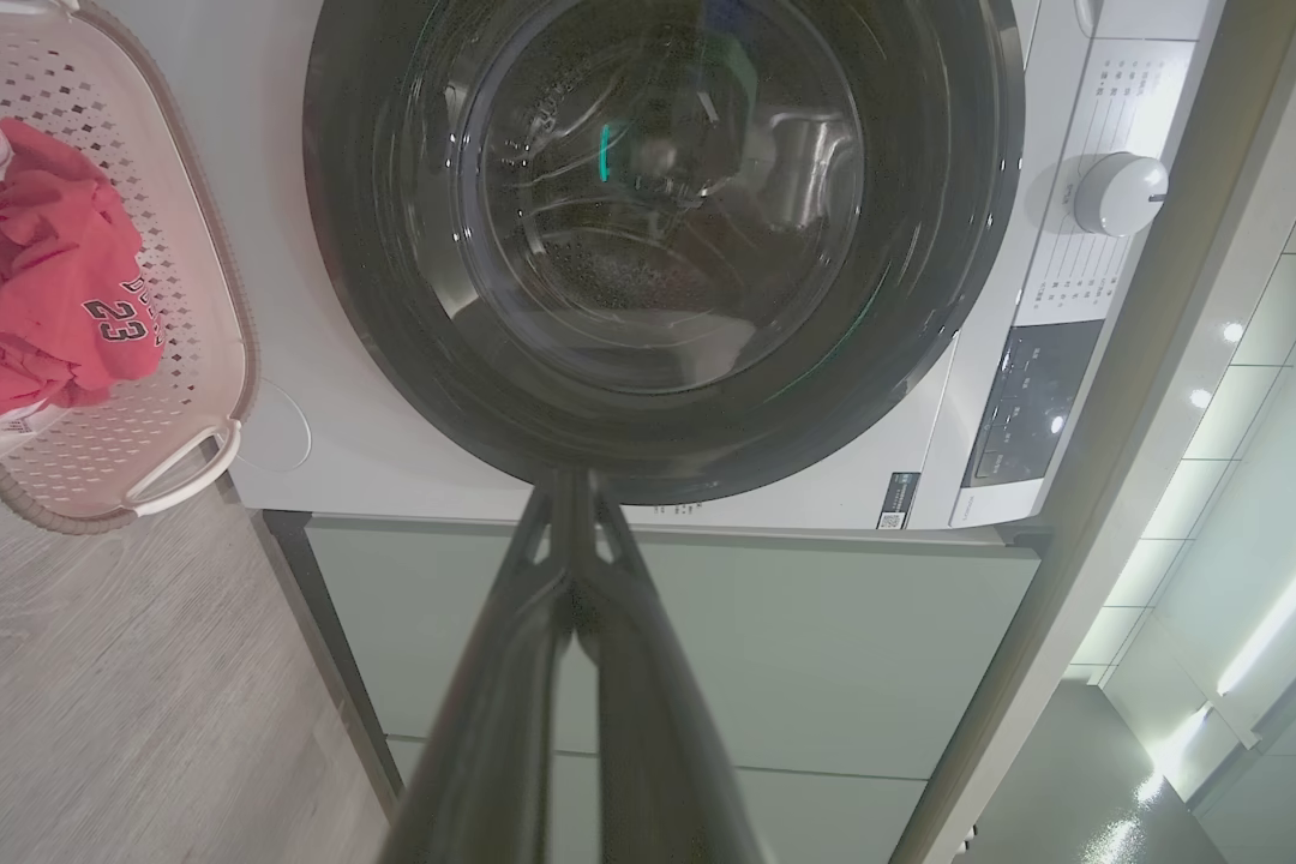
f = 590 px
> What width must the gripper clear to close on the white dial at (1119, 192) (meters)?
~0.062m
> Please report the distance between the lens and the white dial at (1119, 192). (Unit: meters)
~0.401m
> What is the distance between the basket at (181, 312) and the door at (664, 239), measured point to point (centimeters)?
~40.5cm
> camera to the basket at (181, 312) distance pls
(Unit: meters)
~0.481m
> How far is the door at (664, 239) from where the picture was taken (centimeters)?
~48.2cm
